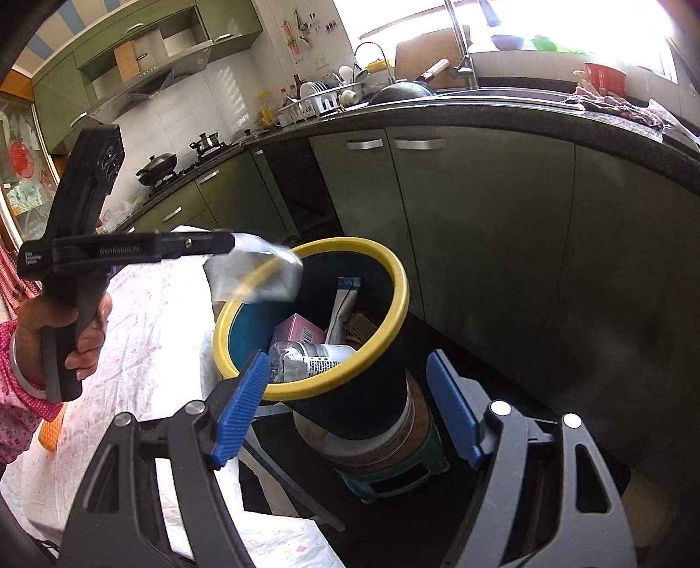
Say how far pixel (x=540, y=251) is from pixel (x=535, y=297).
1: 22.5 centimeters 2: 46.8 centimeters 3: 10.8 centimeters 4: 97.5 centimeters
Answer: 3
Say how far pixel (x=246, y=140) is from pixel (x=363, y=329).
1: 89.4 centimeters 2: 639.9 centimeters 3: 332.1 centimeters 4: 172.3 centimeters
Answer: 4
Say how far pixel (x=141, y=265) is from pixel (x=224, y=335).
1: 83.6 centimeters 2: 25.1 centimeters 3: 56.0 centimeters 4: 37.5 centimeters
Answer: 4
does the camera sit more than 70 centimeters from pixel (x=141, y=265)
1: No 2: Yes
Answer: 1
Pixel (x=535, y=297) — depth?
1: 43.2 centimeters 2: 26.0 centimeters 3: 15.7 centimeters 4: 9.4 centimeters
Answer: 1
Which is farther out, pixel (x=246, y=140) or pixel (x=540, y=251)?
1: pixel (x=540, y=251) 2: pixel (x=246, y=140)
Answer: 2
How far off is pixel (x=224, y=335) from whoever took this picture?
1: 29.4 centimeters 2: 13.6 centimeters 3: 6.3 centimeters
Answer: 1
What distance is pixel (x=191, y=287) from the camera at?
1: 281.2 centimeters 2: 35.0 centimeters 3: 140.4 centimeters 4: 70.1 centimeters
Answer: 2
